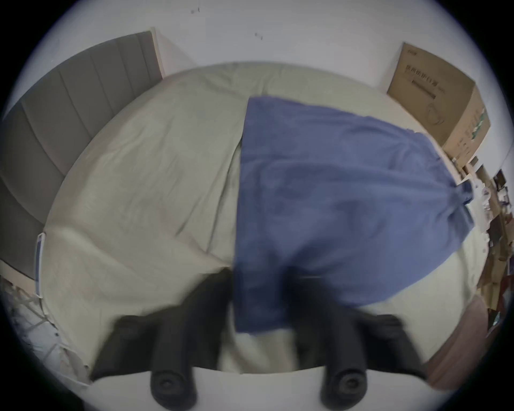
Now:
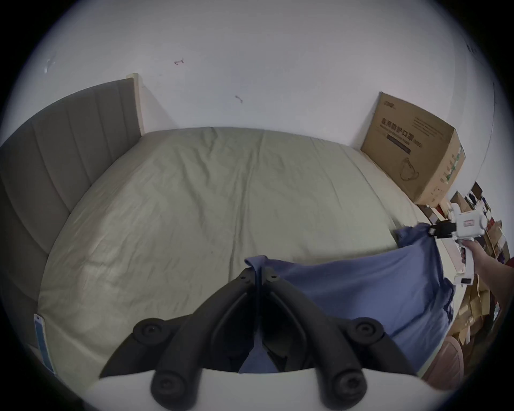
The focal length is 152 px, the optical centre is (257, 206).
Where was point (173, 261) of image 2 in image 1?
[190, 122]
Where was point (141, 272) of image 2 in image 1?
[155, 137]
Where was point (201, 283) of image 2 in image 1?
[216, 131]
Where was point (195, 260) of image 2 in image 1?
[214, 119]
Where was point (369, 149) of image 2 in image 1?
[395, 92]
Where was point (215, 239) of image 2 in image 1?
[236, 106]
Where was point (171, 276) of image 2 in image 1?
[185, 132]
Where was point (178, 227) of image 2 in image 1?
[199, 105]
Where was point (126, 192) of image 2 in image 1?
[149, 103]
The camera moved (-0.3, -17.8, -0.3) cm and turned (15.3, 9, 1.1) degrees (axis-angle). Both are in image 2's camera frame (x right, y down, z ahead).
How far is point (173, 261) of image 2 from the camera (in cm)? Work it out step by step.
Match in image 1: (190, 122)
Lens distortion: too large to triangulate
Depth ≈ 23.4 cm
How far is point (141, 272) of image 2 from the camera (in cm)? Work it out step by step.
Match in image 1: (155, 137)
Lens distortion: too large to triangulate
Depth ≈ 20.4 cm
